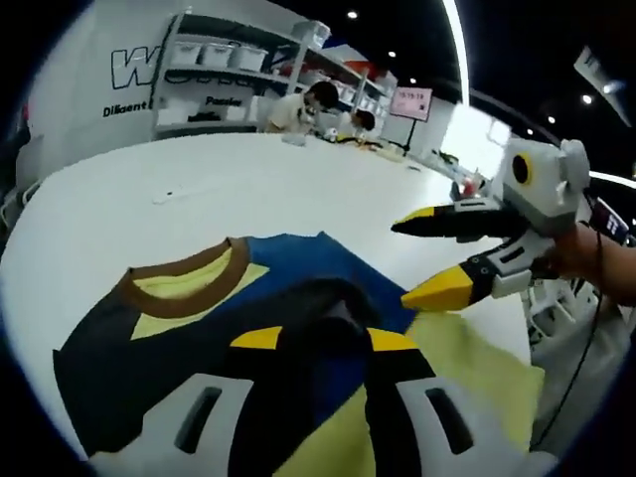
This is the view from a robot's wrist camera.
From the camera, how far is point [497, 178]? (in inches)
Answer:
In camera coordinates, point [497, 178] has a depth of 147.8 inches.
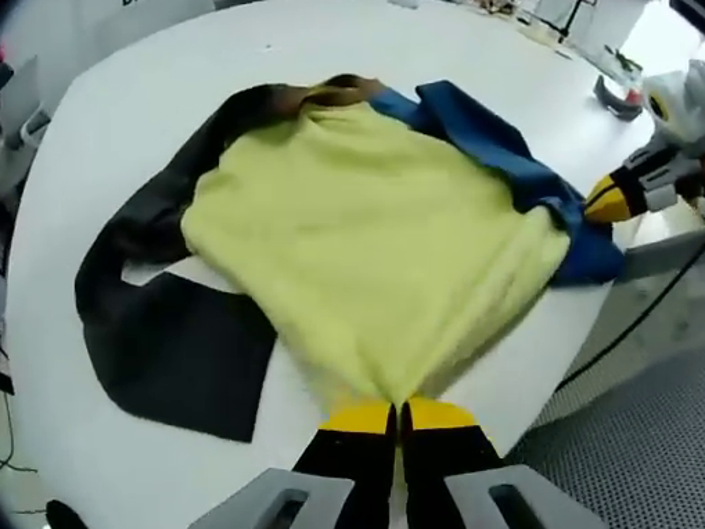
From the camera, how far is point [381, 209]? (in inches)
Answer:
In camera coordinates, point [381, 209] has a depth of 8.3 inches.
